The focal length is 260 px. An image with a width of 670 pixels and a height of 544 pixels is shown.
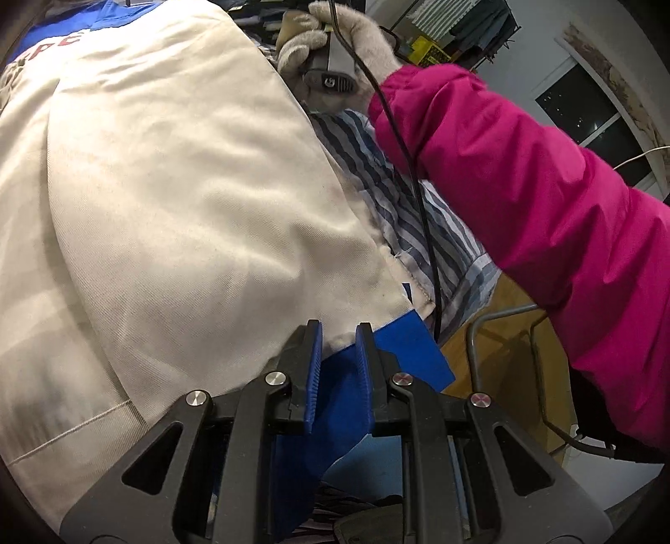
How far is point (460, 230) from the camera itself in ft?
0.803

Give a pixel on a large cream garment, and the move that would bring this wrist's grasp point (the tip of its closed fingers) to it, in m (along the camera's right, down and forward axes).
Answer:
(176, 201), offset (-0.082, -0.068, -0.020)

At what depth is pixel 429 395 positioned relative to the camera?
2.70 inches

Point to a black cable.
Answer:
(418, 201)

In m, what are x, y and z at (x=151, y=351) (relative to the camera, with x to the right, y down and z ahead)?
(-0.076, 0.035, 0.082)

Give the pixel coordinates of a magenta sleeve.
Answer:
[523, 201]

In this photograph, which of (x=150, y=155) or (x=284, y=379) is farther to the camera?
(x=150, y=155)

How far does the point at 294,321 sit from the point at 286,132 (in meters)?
0.119

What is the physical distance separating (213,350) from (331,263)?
0.075 metres

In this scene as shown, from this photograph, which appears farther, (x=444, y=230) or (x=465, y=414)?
(x=444, y=230)

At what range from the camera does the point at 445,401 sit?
0.068 m

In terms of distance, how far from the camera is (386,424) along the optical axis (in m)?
0.063

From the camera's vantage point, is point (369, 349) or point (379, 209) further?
point (379, 209)

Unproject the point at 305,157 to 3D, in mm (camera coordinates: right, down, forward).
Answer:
(-19, -69, 152)

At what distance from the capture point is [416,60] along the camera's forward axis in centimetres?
161.6

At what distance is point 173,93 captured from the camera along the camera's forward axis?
5.28 inches

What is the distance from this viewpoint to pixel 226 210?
0.386 ft

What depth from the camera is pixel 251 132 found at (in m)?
0.142

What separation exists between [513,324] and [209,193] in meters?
1.192

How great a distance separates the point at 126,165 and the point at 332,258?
13.7 centimetres
